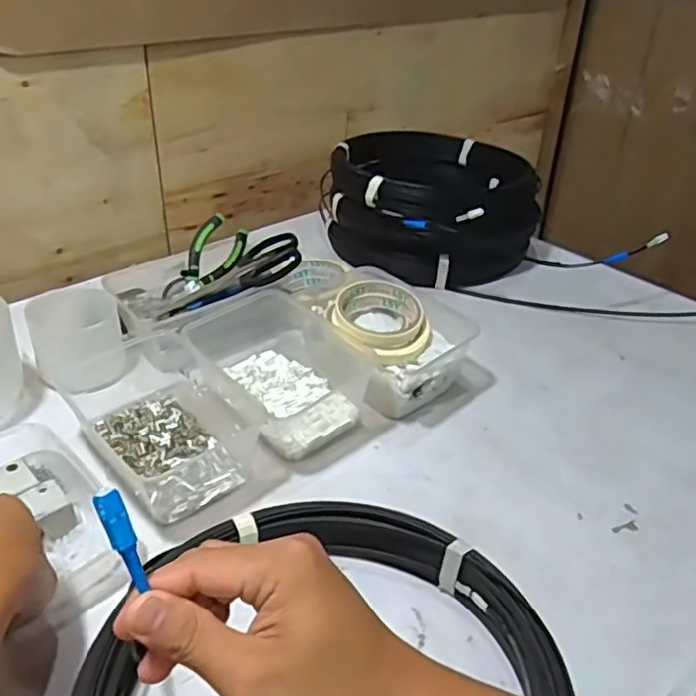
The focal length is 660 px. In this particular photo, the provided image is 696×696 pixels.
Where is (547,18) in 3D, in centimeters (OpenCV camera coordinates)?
(42.6, -70.5, 141.8)

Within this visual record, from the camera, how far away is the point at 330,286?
80.4 centimetres

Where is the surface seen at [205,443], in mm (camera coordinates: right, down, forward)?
(-127, 86, 592)

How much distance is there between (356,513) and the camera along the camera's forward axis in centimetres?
48.7

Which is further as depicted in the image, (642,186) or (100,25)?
(642,186)

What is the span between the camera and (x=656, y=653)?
438 mm

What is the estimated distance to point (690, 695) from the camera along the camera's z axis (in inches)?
16.30

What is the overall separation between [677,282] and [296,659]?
1.341 metres

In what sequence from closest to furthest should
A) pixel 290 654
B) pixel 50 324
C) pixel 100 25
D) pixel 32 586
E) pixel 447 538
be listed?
1. pixel 290 654
2. pixel 32 586
3. pixel 447 538
4. pixel 50 324
5. pixel 100 25

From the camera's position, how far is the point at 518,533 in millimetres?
528

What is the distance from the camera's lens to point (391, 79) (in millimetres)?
1188

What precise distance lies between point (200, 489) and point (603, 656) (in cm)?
32.3

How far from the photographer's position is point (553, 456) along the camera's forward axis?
0.599 metres

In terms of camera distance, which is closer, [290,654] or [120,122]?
[290,654]

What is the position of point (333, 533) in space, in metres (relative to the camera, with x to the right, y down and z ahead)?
(-0.011, 0.141, 0.505)

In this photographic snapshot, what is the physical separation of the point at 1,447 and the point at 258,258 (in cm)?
31.0

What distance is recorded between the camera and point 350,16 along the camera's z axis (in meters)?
1.080

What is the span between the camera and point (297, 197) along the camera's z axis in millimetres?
1152

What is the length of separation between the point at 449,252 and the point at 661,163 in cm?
80.4

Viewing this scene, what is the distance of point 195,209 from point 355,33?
1.279 feet

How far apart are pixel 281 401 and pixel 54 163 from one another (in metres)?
0.485

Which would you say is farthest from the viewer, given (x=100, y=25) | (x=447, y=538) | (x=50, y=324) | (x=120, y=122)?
(x=120, y=122)

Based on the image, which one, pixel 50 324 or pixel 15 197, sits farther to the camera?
pixel 15 197
